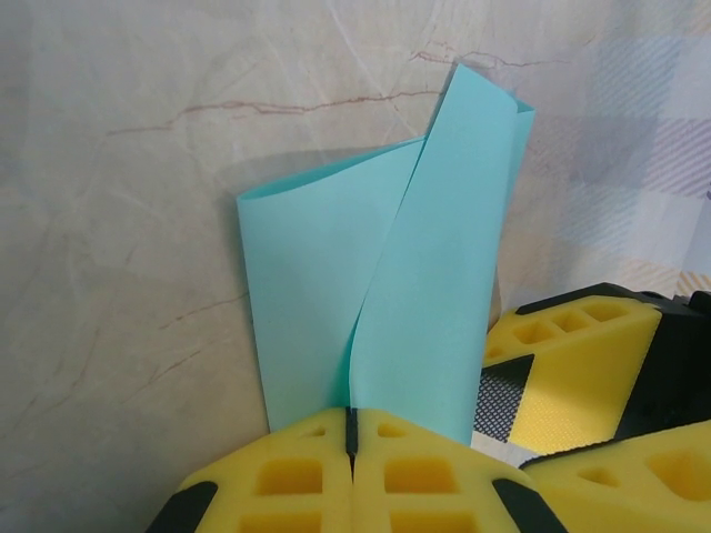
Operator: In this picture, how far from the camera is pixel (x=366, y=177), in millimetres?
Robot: 77 millimetres
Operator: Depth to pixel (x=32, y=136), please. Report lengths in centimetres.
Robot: 4.3 centimetres
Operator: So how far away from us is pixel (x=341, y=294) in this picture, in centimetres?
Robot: 8.1 centimetres
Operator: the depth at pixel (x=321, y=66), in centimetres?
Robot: 6.5 centimetres
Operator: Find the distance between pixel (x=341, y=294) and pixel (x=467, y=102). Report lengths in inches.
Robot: 1.9 inches
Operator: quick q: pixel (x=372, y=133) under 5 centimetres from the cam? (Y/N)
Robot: N
